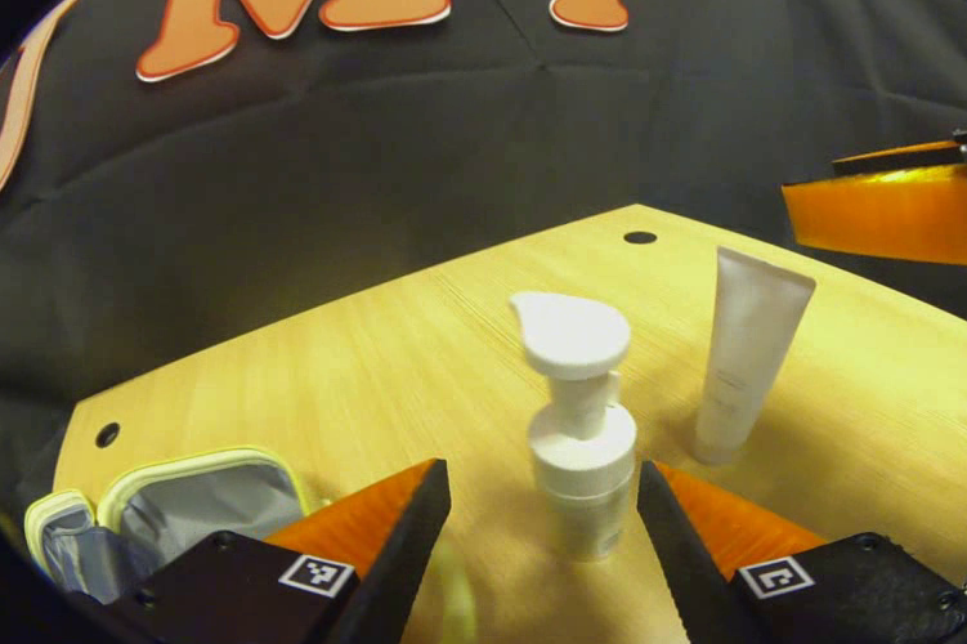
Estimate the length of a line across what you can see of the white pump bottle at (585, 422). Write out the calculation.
Actual size ≈ 4.2 cm
Endpoints: (528, 430), (632, 417)
Size in pixels = √((632 - 528)² + (430 - 417)²) = 105 px
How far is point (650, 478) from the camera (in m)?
0.14
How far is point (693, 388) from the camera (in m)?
0.34
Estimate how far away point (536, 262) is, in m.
0.62
